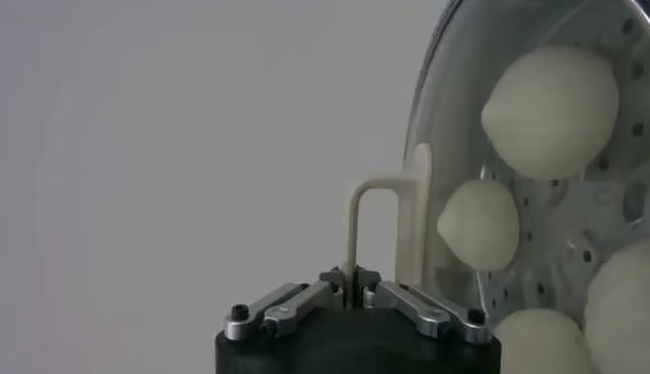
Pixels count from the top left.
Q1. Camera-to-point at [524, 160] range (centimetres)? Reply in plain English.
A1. 20.5 cm.

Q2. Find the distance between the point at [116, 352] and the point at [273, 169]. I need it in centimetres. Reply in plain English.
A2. About 36.4 cm.

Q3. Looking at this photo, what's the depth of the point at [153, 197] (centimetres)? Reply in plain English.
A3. Maybe 50.6 cm.

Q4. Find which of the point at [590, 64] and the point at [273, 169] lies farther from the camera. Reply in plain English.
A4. The point at [273, 169], by depth.

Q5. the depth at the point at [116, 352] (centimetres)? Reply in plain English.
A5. Approximately 53.9 cm.

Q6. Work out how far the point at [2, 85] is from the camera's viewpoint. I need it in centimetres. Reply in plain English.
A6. That's 48.5 cm.

